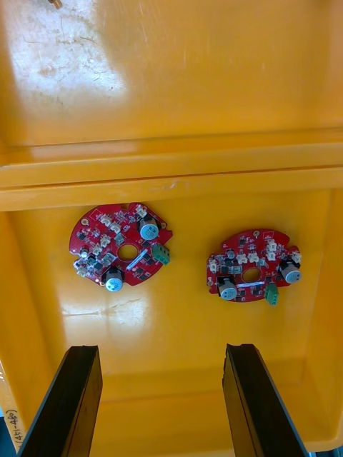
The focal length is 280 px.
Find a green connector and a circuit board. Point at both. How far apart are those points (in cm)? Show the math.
Green connector: at (162, 254), depth ≈ 26.2 cm
Circuit board: at (96, 241), depth ≈ 25.7 cm
Difference across the image ≈ 6.1 cm
Depth difference = 26.2 - 25.7 = 0.5 cm
Distance = √(difference across the image² + depth difference²) = √(6.1² + 0.5²) = 6.1 cm
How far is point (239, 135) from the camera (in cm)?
23.9
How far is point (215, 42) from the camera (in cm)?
21.5
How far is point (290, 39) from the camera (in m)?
0.217
